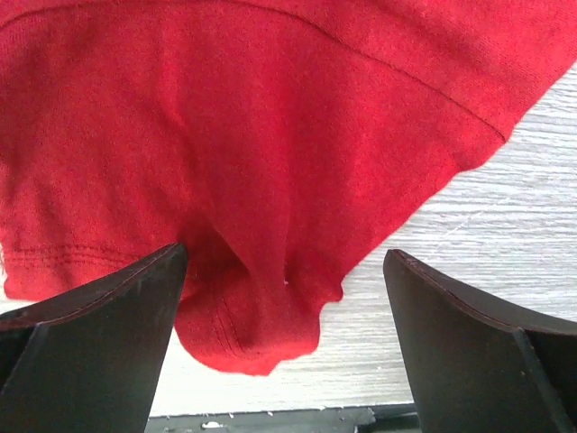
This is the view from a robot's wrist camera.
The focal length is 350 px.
* **the red cloth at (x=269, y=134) distance (gripper tips) (cm):** 5.1
